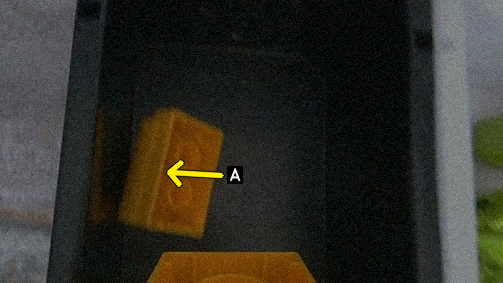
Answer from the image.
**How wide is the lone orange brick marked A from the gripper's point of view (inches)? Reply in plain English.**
The lone orange brick marked A is approximately 1.4 inches in width.

